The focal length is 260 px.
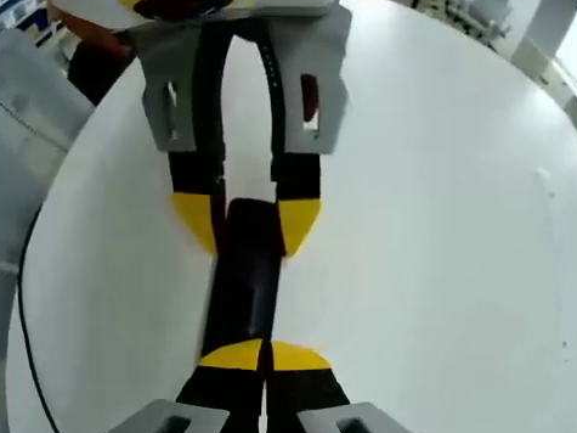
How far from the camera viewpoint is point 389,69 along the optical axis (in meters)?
0.262

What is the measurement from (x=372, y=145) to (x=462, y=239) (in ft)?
0.371

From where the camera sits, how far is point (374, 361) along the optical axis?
0.143m

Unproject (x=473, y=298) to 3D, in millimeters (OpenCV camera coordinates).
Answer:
(154, 66, 164)

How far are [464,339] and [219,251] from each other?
0.198 m

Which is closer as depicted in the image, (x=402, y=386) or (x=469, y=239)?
(x=402, y=386)

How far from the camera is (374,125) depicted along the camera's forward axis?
0.218 meters

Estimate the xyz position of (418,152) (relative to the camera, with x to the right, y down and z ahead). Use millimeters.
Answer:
(122, -58, 212)

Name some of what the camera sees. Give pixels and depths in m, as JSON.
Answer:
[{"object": "table", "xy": [456, 243], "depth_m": 0.180}, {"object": "remote", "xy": [243, 286], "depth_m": 0.144}]

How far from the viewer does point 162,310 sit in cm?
14.5

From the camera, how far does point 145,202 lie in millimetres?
171

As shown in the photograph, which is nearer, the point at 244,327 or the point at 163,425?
the point at 163,425

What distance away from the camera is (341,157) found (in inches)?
7.87

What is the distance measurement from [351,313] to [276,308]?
0.049m

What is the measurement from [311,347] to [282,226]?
7.8 cm

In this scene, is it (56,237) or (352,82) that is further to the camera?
(352,82)

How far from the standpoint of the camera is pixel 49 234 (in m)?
0.151

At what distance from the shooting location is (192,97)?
95 millimetres
